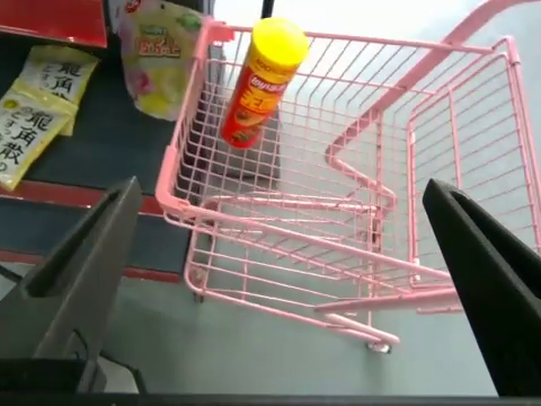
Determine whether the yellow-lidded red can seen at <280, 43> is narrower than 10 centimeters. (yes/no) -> yes
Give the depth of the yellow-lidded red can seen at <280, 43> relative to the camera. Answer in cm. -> about 42.8 centimeters
